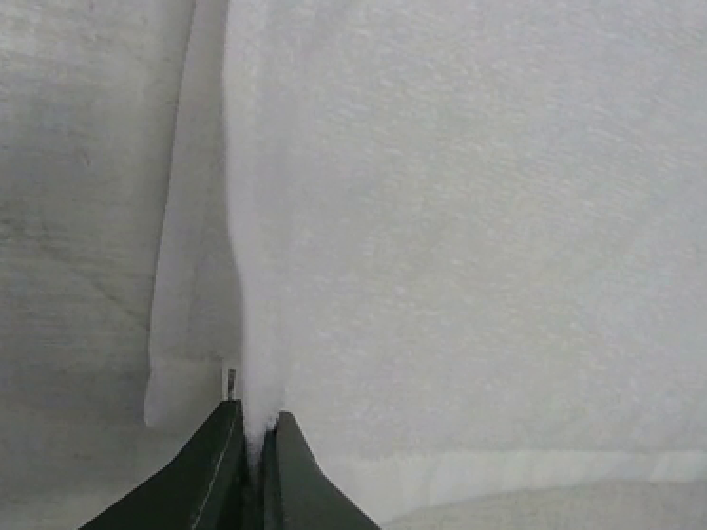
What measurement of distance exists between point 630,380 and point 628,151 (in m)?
0.078

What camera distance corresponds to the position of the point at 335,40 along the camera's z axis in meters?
0.173

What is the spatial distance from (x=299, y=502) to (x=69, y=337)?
0.082m

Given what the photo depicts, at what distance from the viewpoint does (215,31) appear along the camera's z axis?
157mm

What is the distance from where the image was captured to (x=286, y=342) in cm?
18.3

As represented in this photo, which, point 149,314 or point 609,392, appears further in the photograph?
point 609,392

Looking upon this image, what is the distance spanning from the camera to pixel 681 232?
0.254 m

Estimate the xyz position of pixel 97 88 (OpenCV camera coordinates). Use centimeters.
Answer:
(-5.0, -3.5, 14.6)

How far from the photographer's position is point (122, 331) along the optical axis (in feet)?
0.520

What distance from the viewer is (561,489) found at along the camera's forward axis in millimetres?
255

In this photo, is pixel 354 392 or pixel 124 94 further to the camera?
pixel 354 392

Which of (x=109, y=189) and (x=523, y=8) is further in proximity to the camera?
(x=523, y=8)

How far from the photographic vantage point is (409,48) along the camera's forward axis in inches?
7.22

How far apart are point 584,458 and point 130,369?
0.166m

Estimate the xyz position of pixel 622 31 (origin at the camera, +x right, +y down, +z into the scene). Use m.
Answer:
(0.073, -0.064, 0.220)

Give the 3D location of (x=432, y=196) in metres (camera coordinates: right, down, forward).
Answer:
(0.020, -0.017, 0.195)

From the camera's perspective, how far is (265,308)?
0.177m

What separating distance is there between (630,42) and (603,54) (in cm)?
1.1

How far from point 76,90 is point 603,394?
19.0 cm

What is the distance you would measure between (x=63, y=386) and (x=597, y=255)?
0.159 metres

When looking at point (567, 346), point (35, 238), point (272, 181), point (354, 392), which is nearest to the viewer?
point (35, 238)

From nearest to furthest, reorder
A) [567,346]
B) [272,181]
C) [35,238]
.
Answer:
[35,238] → [272,181] → [567,346]

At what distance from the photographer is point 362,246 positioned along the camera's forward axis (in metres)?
0.187
